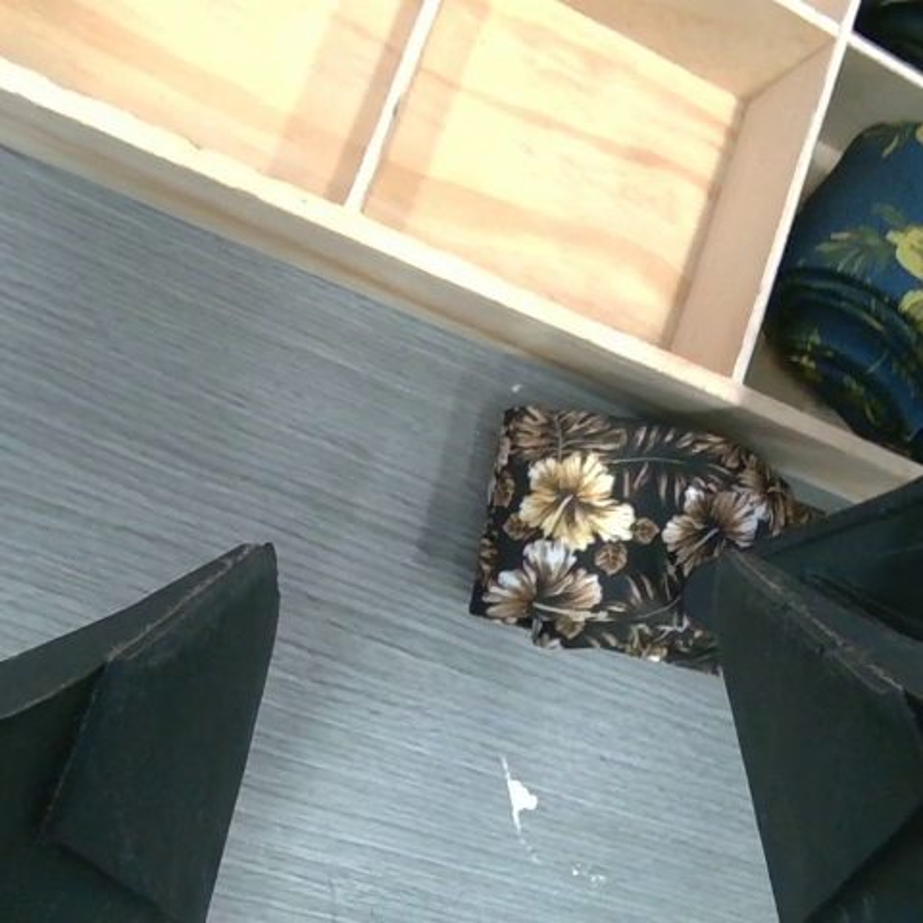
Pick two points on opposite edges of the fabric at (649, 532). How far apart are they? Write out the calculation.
True span ≈ 6.1 cm
Opposite edges: (628, 652), (668, 427)
Span in the image = √((668 − 628)² + (652 − 427)²) = 229 px
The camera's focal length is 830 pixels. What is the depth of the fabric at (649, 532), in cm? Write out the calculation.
Depth = focal length × true span / span in the image = 830 × 6.1 / 229 = 22.1 cm
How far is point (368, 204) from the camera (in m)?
0.242
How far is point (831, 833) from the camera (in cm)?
9.7
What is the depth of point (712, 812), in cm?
27.4
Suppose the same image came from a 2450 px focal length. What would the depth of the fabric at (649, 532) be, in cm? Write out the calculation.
Depth = focal length × true span / span in the image = 2450 × 6.1 / 229 = 65.3 cm
